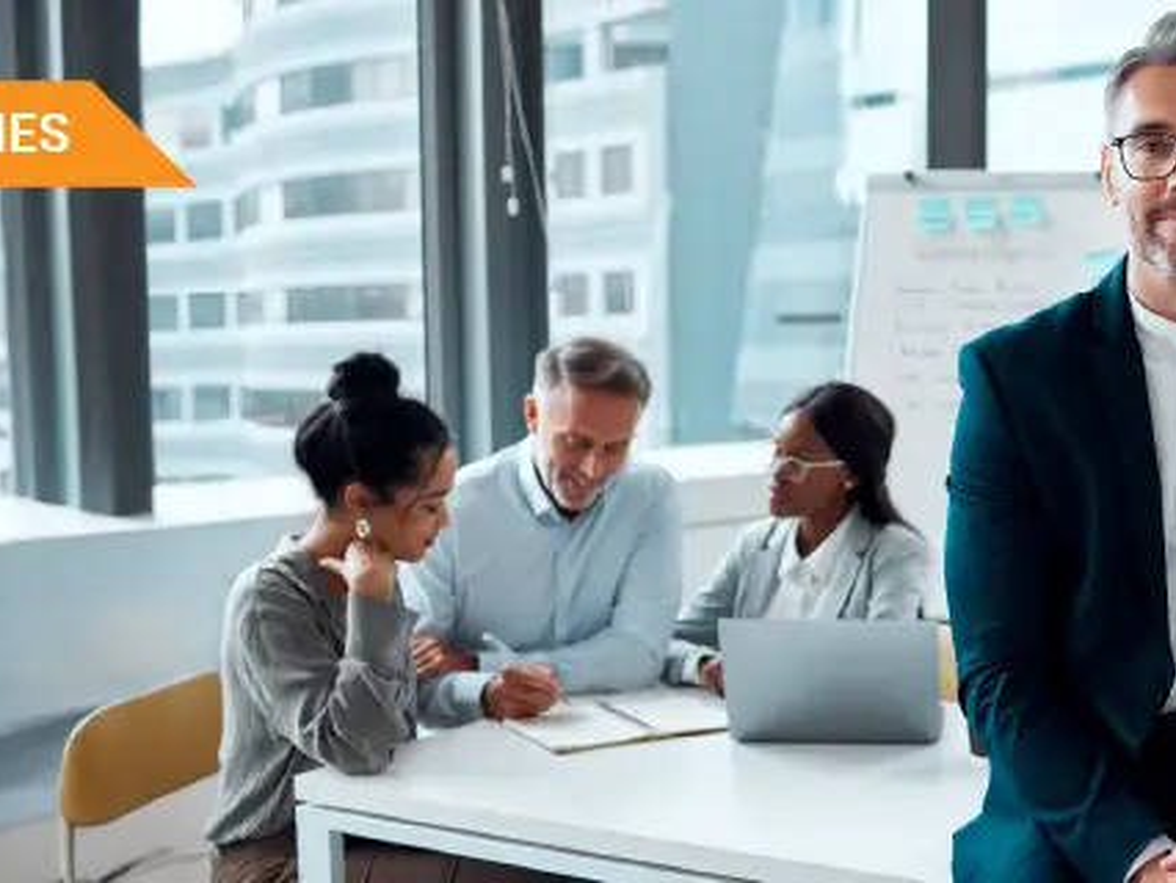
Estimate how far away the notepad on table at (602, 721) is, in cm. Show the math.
Edge pixels: (510, 730), (722, 701)
True size ≈ 30.0 cm
Size in pixels = √((722 − 510)² + (730 − 701)²) = 214 px
Focal length ≈ 1760 px
Depth = focal length × true size / size in pixels = 1760 × 30.0 / 214 = 246.7 cm
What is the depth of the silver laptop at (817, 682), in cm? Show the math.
Edge pixels: (721, 678), (942, 678)
True size ≈ 28.5 cm
Size in pixels = 942 − 721 = 221 px
Depth = focal length × true size / size in pixels = 1760 × 28.5 / 221 = 227.0 cm
